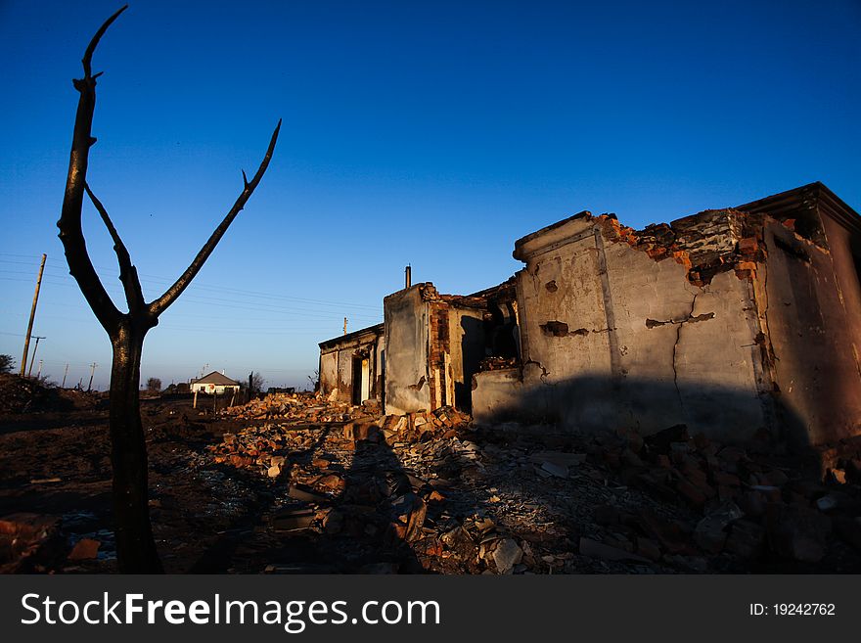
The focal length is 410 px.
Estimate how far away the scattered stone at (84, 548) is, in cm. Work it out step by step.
Edges: (68, 554), (98, 554)
Physical size ≈ 22.6 cm
Size in the image = 98 − 68 = 30 px
Distance from the camera = focal length × physical size ÷ size in the image = 410 × 22.6 ÷ 30 = 308.9 cm
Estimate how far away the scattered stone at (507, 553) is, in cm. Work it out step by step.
Edges: (507, 538), (507, 573)
Physical size ≈ 26.5 cm
Size in the image = 573 − 538 = 35 px
Distance from the camera = focal length × physical size ÷ size in the image = 410 × 26.5 ÷ 35 = 310.4 cm
